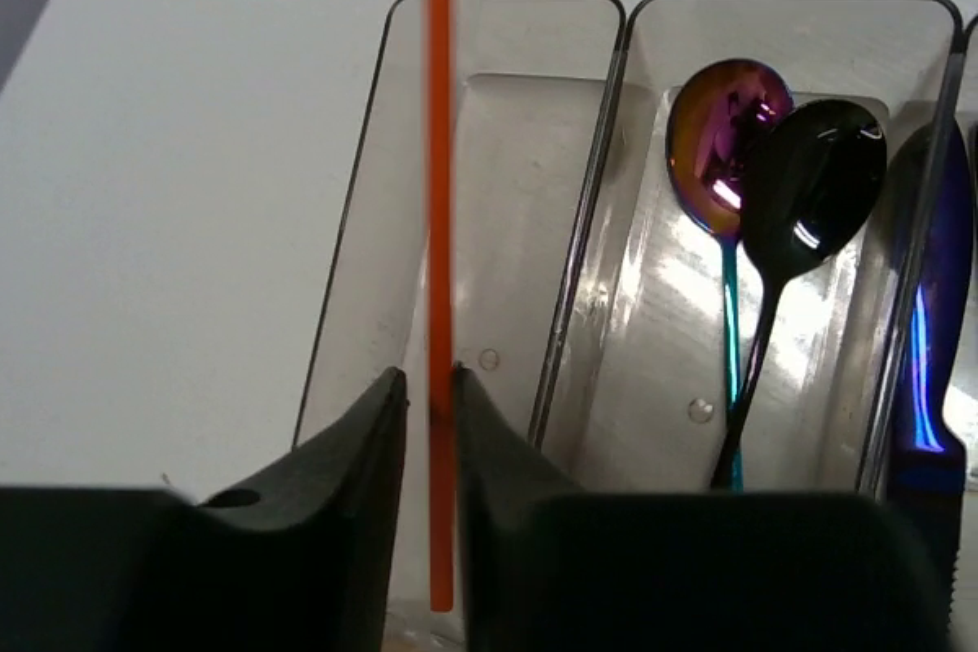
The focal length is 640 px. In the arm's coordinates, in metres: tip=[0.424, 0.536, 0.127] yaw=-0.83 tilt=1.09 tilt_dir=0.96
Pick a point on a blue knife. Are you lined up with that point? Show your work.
Blue knife: pixel (929, 334)
Spot straight below the gripper: (541, 394)
Error right in the picture ≈ 0.121 m
Error up in the picture ≈ 0.017 m
Picture right, in the arm's axes = (cos(yaw), sin(yaw)) = (cos(-0.83), sin(-0.83)) = (0.675, -0.738)
Picture up, in the arm's axes = (-sin(yaw), cos(yaw)) = (0.738, 0.675)
Move = error right × picture right + error up × picture up = 0.121 × (0.675, -0.738) + 0.017 × (0.738, 0.675) = (0.094, -0.078) m
New position = tip + move = (0.424, 0.536) + (0.094, -0.078) = (0.518, 0.458) m
Distance to move = √(0.094² + (-0.078)²) = 0.122 m
Lined up (within 0.02 m)? 0.122 ≥ 0.02, so no
